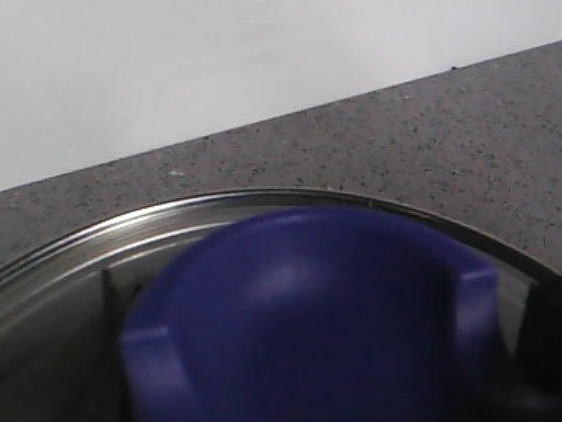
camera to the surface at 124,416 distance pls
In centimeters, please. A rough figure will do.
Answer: That's 10 cm.
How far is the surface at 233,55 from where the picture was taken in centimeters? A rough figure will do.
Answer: Somewhere near 40 cm.
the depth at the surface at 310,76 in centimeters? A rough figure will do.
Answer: Around 43 cm.
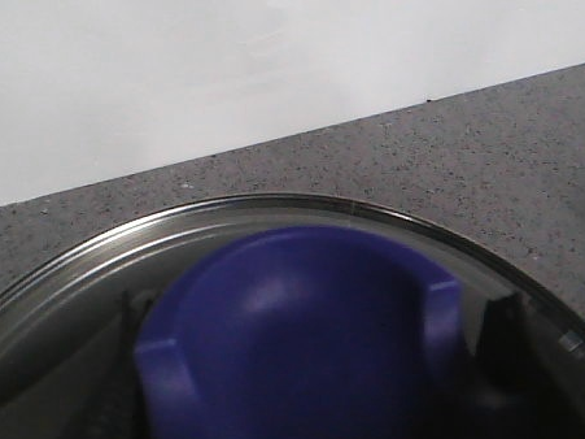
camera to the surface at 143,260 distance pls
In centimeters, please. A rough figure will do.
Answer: That's 17 cm.
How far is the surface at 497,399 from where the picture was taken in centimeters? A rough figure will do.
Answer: Somewhere near 10 cm.
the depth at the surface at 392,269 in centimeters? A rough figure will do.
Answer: Around 11 cm.
